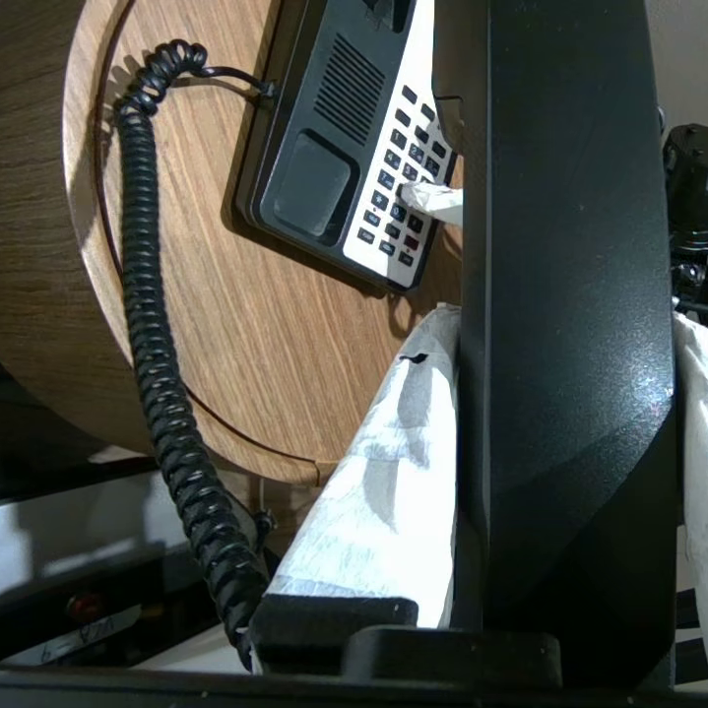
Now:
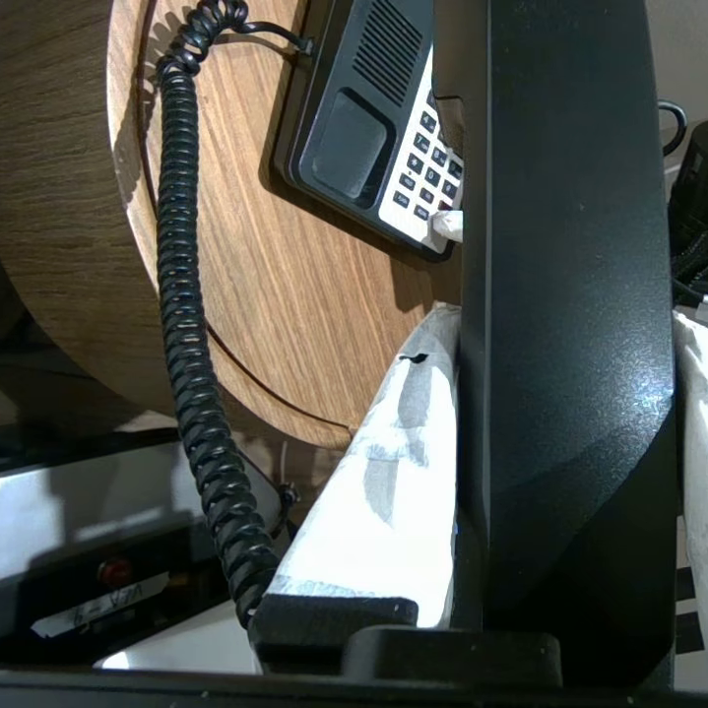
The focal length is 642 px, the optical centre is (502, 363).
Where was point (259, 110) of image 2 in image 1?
[221, 152]
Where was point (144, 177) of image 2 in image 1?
[101, 220]
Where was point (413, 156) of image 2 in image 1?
[377, 193]
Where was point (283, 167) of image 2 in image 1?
[244, 208]
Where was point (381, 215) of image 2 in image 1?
[346, 251]
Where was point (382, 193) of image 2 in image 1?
[346, 230]
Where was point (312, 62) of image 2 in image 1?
[274, 104]
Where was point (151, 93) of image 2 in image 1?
[108, 132]
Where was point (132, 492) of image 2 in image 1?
[103, 525]
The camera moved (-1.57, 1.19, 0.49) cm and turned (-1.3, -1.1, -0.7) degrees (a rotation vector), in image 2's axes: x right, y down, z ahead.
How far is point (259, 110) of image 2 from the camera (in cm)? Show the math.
In image 1: (221, 152)
Lens distortion: small
With the camera's turn undone = (221, 152) rotated by (1.3, 1.1, 0.7) degrees = (236, 134)
Parallax in y = 134 - 110 = 24 px
Pixels from centre = 134 - 363 = -229 px
Depth = (focal length * move down - pixels from centre * move ahead) / parallax = (642 * 1.19 - (-229) * 0.49) / 24 = (763.98 - (-112.21)) / 24 = 876.19 / 24 = 36.5 cm
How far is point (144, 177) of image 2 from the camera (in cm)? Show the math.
In image 1: (101, 220)
Lens distortion: small
With the camera's turn undone = (101, 220) rotated by (1.3, 1.1, 0.7) degrees = (118, 202)
Parallax in x = 118 - 144 = -26 px
Pixels from centre = 118 - 502 = -384 px
Depth = (focal length * move right - pixels from centre * move ahead) / parallax = (642 * (-1.57) - (-384) * 0.49) / (-26) = (-1007.94 - (-188.16)) / (-26) = -819.78 / (-26) = 31.5 cm
